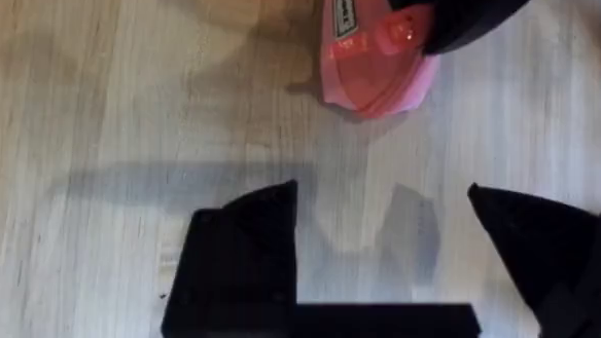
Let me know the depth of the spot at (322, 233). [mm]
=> The camera is 268 millimeters from the spot at (322, 233).
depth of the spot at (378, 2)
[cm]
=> 21.6 centimeters, roughly.
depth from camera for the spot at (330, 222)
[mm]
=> Somewhere near 270 millimeters.
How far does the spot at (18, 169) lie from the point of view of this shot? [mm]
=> The camera is 230 millimeters from the spot at (18, 169).
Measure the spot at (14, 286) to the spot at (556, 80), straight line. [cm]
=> Around 43.5 centimeters.
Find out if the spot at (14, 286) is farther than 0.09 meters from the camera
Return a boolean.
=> True
